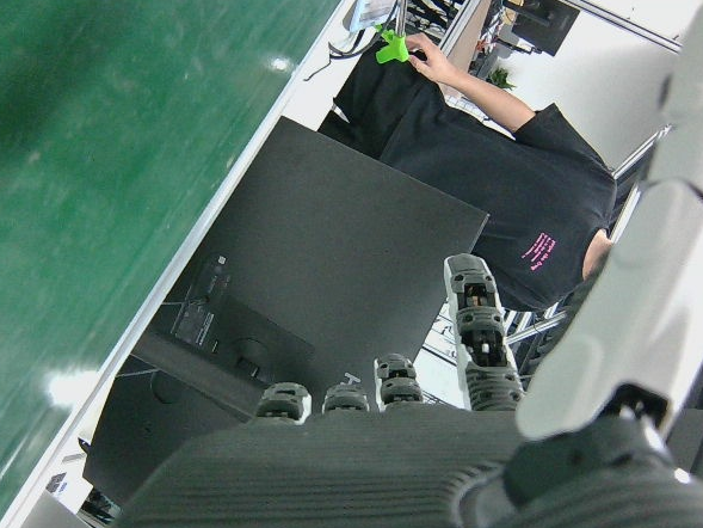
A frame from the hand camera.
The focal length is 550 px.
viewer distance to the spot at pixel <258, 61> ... 23.3 centimetres
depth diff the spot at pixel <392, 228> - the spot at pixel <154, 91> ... 39.2 centimetres
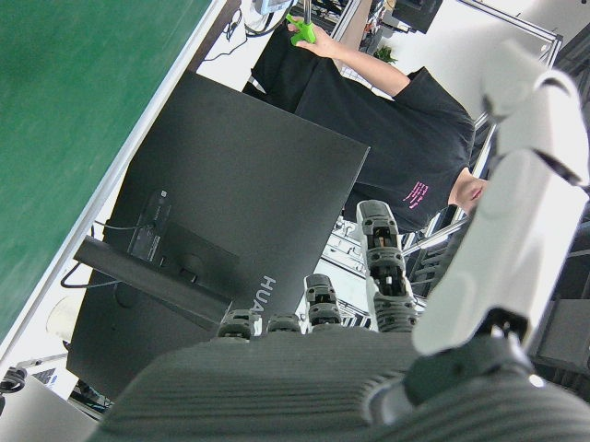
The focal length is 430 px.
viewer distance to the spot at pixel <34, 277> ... 22.0 centimetres
